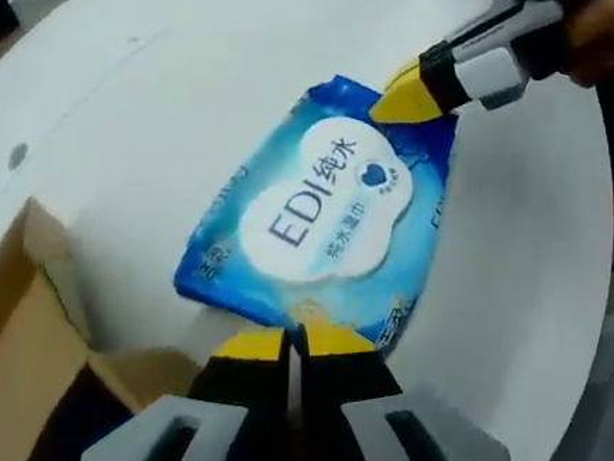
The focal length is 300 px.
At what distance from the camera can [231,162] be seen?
205 millimetres

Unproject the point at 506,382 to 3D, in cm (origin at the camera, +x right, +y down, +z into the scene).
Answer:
(13.1, 10.5, 14.5)

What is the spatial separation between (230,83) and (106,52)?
22.6cm

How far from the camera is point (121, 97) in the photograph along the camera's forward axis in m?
0.237

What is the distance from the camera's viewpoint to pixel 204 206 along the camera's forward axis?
7.58 inches

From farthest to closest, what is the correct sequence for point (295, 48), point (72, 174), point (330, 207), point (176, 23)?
point (176, 23) > point (295, 48) > point (72, 174) > point (330, 207)

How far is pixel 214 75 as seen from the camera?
0.241 metres

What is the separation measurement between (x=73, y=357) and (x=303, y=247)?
11.3 cm

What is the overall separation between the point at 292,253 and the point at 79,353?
0.343 feet

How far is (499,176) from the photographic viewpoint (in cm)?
19.8

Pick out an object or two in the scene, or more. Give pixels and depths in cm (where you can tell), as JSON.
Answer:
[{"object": "shoe box", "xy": [24, 379]}, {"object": "white table", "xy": [186, 41], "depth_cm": 26.7}]

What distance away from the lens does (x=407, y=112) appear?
15.7 cm

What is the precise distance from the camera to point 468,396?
0.145m

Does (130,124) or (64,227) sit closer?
(64,227)

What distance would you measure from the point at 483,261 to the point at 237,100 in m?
0.227

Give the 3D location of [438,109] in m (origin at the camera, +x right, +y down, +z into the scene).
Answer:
(0.074, -0.064, 0.143)

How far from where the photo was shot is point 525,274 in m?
0.170

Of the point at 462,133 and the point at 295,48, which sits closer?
the point at 462,133
